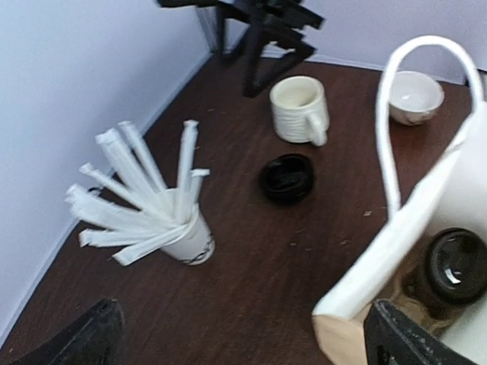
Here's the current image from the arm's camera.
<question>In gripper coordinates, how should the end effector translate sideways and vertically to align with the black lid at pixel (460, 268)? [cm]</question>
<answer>right: 22.1, down: 11.9</answer>
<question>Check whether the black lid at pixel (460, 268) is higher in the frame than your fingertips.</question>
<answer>yes</answer>
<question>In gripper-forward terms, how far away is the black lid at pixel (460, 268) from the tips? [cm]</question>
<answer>12.4</answer>
